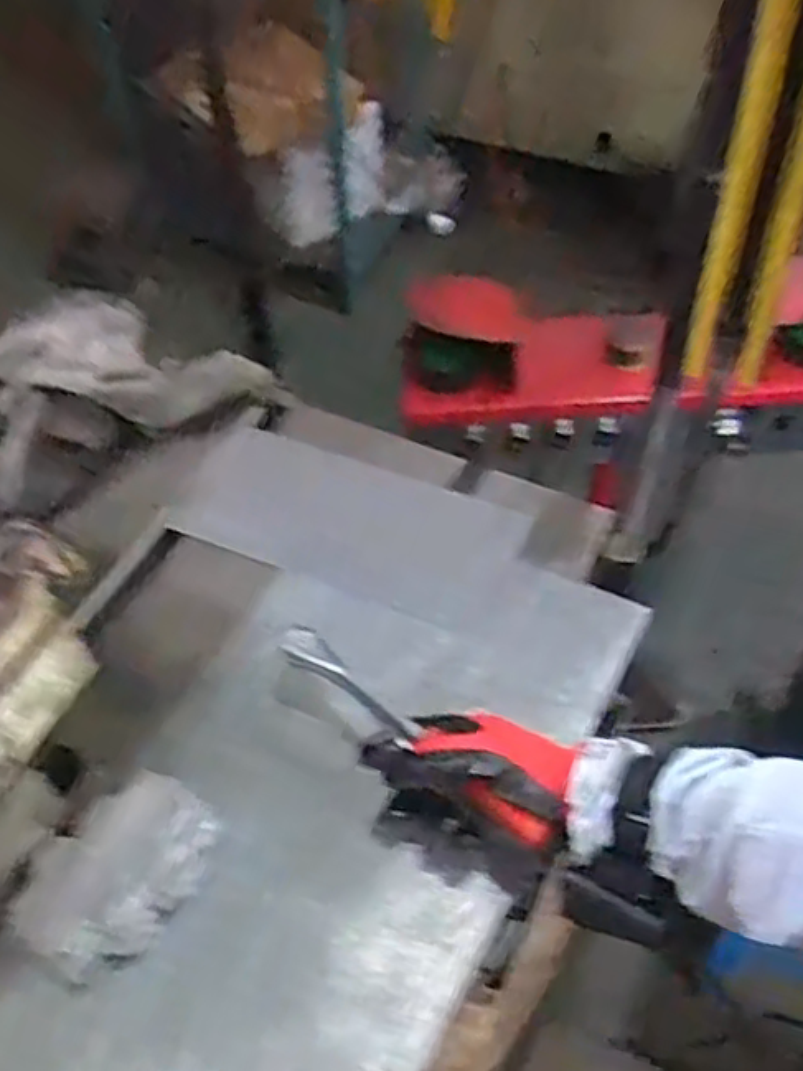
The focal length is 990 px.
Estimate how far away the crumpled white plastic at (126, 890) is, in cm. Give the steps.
Endpoints: (188, 788), (41, 960)
Real span ~ 13.5 cm
Span in pixels = sqrt((188 - 41)**2 + (960 - 788)**2) = 226 px
Distance = focal length * real span / span in pixels = 990 * 13.5 / 226 = 59.1 cm
